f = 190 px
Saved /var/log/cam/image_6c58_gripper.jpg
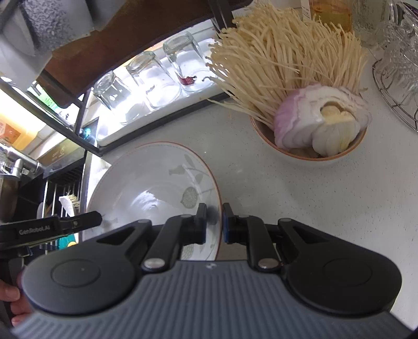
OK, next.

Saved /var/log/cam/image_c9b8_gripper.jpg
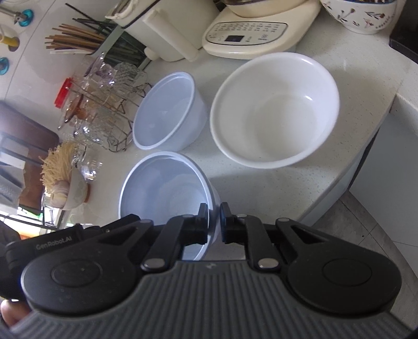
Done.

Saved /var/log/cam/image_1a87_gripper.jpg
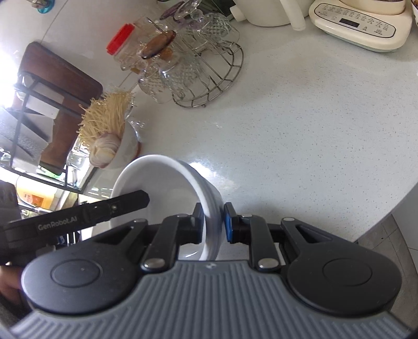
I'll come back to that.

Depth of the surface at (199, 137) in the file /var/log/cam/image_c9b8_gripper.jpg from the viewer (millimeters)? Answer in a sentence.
I'd estimate 251 mm.

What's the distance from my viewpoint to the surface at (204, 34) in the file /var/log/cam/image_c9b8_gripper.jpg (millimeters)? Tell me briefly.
Somewhere near 274 mm.

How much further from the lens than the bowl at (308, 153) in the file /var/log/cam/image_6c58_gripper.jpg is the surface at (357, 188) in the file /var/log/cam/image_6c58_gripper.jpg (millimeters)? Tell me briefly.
Around 22 mm deeper.

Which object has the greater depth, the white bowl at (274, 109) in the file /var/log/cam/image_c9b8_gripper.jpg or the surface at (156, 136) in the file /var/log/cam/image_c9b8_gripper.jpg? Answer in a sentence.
The surface at (156, 136) in the file /var/log/cam/image_c9b8_gripper.jpg is further away.

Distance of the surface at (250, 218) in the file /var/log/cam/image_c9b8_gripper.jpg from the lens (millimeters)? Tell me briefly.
About 96 mm from the camera.

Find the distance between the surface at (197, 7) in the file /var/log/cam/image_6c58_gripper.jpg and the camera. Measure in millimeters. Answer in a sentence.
It's 202 mm away.

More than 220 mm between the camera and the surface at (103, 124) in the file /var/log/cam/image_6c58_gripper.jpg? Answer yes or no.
yes

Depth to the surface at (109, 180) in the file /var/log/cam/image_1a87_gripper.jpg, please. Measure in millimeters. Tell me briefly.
449 mm or so.

